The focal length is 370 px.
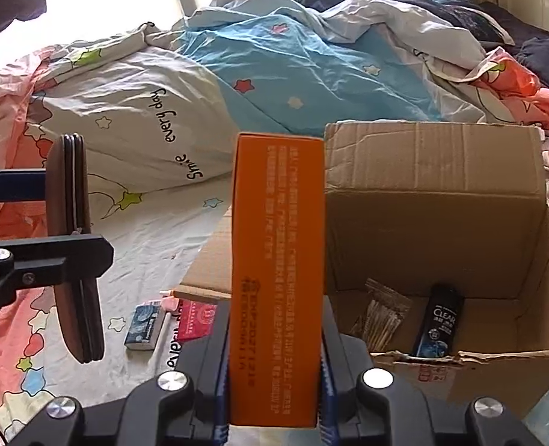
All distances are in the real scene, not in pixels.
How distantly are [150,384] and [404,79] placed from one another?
2.243 feet

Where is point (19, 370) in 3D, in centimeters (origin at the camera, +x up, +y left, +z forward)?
(-24.1, 41.1, 45.7)

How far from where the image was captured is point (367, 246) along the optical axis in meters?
0.394

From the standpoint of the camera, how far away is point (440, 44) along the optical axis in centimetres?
56.7

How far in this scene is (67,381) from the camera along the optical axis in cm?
43.3

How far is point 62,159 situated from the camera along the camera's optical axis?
13.9 centimetres

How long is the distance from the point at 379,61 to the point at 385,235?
1.413ft

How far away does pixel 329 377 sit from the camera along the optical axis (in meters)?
0.081

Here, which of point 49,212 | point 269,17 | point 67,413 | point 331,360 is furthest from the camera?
point 269,17

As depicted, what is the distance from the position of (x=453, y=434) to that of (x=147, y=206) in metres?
0.709

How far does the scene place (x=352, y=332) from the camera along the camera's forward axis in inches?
15.50

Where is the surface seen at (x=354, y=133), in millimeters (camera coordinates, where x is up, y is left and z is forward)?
(94, -84, 375)

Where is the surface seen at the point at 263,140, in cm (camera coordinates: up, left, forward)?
(2.1, 0.3, 9.2)

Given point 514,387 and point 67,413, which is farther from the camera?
point 514,387

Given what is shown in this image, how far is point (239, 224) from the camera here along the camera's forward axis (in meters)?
0.089

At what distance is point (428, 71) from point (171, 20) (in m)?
1.124

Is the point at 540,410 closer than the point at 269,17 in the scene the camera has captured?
Yes

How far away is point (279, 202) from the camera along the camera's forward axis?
0.090m

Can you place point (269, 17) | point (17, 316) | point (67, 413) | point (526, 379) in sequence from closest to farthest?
point (67, 413) < point (526, 379) < point (17, 316) < point (269, 17)

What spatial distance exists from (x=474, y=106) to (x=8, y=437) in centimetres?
92.5

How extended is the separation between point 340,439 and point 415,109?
0.639m

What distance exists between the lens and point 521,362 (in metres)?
0.192
